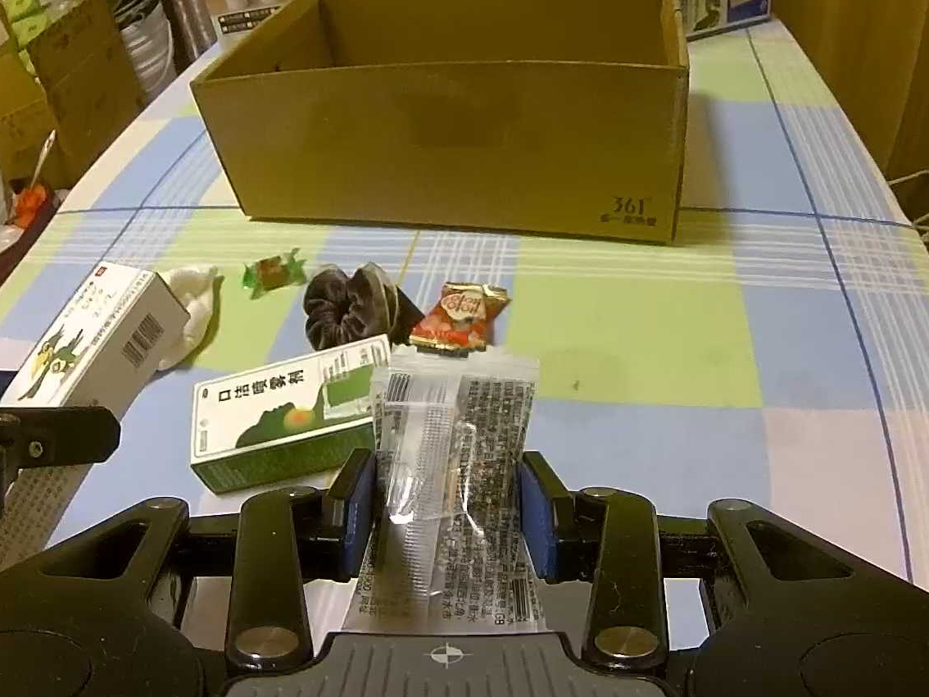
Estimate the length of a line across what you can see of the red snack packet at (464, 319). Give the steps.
Real size ≈ 3.4 cm
Endpoints: (435, 305), (488, 331)
Size in the image = √((488 - 435)² + (331 - 305)²) = 59 px
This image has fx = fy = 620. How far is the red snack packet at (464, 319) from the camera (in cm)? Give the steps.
Depth = focal length · real size / size in the image = 620 · 3.4 / 59 = 35.7 cm
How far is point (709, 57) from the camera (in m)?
0.583
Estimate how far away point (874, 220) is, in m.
0.385
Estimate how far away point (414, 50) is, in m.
0.557
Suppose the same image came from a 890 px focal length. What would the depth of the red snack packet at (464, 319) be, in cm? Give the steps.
Depth = focal length · real size / size in the image = 890 · 3.4 / 59 = 51.3 cm
